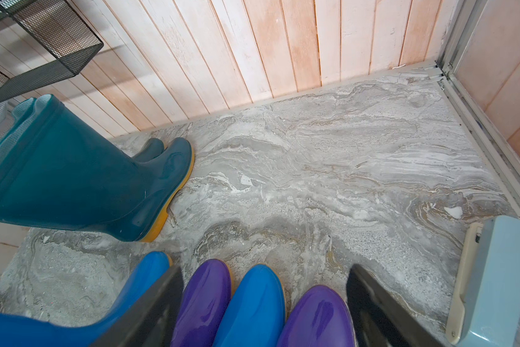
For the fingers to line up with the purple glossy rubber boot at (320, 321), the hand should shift 6.7 cm to the right.
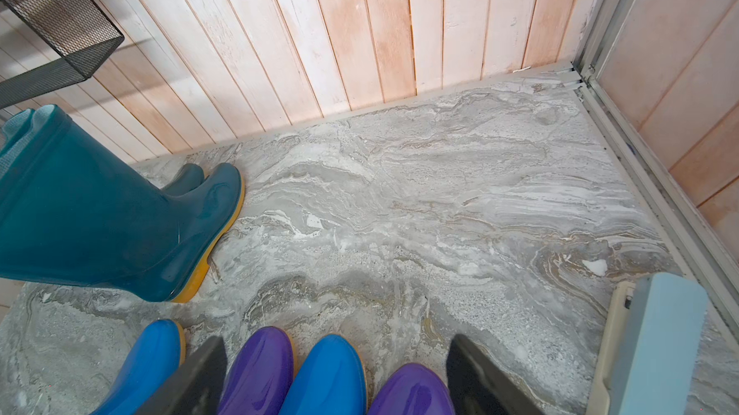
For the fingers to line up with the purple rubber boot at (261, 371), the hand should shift 8.9 cm to the left.
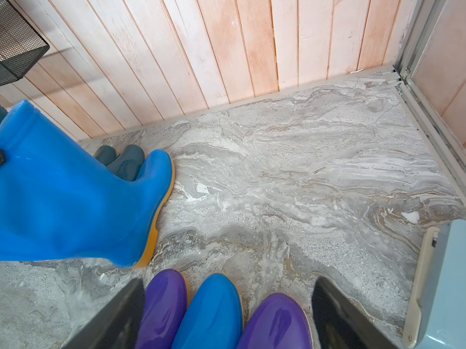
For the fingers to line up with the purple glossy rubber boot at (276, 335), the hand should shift 5.7 cm to the right.
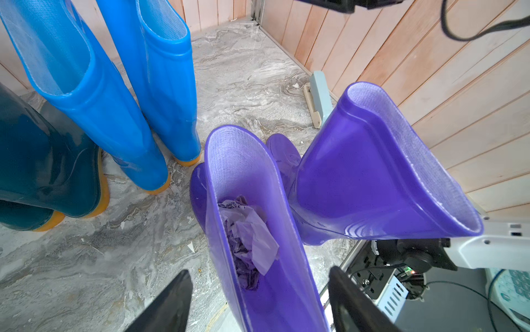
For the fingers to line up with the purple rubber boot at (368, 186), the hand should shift 12.0 cm to the right.
